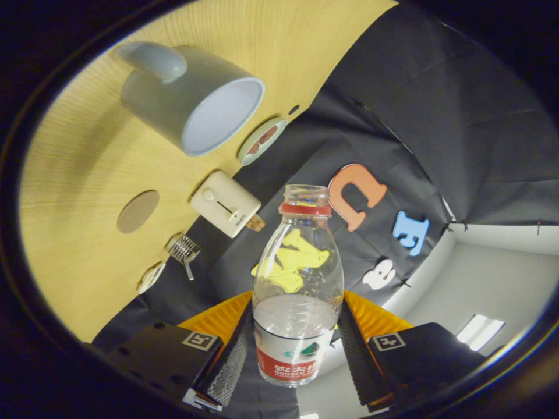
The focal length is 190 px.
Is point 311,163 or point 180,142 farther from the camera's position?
point 311,163

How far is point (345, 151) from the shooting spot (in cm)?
86.4

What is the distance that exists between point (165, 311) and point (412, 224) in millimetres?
1712

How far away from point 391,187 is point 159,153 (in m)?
1.087

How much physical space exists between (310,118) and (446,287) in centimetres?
230.6

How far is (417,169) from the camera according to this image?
0.925m

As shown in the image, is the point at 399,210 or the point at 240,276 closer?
the point at 240,276

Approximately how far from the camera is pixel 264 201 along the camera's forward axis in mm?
843

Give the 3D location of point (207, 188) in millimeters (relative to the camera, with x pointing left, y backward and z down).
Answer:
(191, -479, -65)

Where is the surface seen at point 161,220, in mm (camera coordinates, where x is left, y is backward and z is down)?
(305, -422, 28)

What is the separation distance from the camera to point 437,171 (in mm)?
812

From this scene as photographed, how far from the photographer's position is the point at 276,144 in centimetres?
80.8

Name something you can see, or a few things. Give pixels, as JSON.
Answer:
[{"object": "wire strainer", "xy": [184, 249]}]

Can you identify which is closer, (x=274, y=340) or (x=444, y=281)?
(x=274, y=340)

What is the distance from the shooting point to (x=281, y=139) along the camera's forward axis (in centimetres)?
80.8

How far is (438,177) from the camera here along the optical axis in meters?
0.848

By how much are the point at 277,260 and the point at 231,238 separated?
0.775 m

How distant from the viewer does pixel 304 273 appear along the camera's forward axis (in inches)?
3.85
